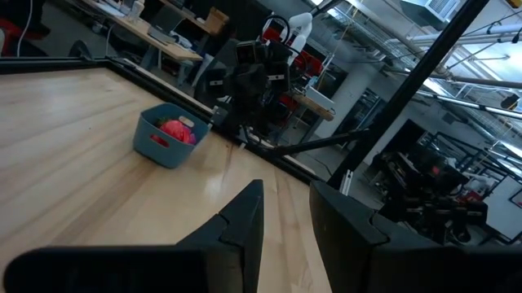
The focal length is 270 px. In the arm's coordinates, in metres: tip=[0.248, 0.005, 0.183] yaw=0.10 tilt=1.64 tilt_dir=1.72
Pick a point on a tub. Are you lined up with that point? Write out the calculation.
Tub: pixel (167, 137)
Where the gripper would land if lowered straight down: below the image
Error right in the image: about -0.113 m
Error up in the image: about 0.309 m
Image right, in the arm's axes = (cos(yaw), sin(yaw)) = (cos(0.10), sin(0.10)) = (0.995, 0.100)
Image up, in the arm's axes = (-sin(yaw), cos(yaw)) = (-0.100, 0.995)
Move = error right * image right + error up * image up = -0.113 * (0.995, 0.100) + 0.309 * (-0.100, 0.995) = (-0.143, 0.296) m
Target = tip + move = (0.248, 0.005) + (-0.143, 0.296) = (0.105, 0.301) m
Distance to move = sqrt((-0.143)^2 + 0.296^2) = 0.329 m
Lined up (within 0.02 m)? 0.329 >= 0.02, so no
